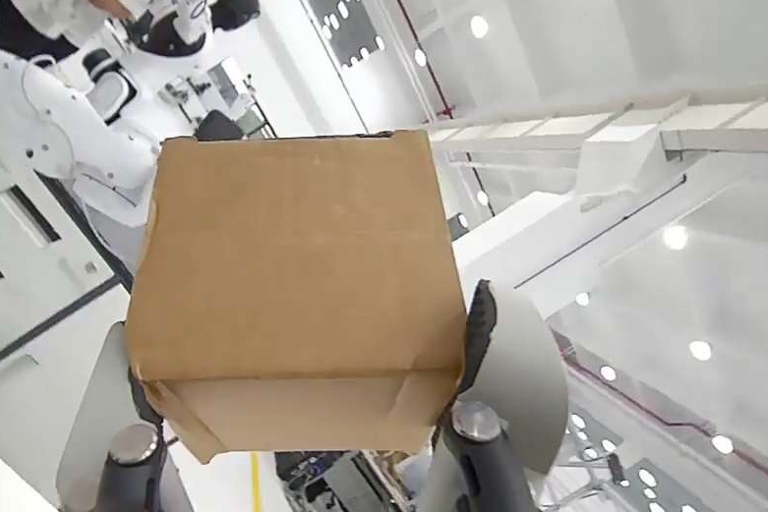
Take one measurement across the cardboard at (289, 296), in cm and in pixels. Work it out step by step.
Real size ≈ 7.3 cm
Opposite edges: (130, 302), (460, 291)
Apparent size = sqrt((460 - 130)^2 + (302 - 291)^2) = 330 px
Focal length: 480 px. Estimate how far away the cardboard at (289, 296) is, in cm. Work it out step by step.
Distance = focal length * real size / apparent size = 480 * 7.3 / 330 = 10.6 cm
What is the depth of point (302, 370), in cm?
9.9
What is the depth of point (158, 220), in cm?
11.5
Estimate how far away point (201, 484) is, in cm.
271.0
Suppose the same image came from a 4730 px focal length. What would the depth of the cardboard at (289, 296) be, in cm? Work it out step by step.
Distance = focal length * real size / apparent size = 4730 * 7.3 / 330 = 104.6 cm
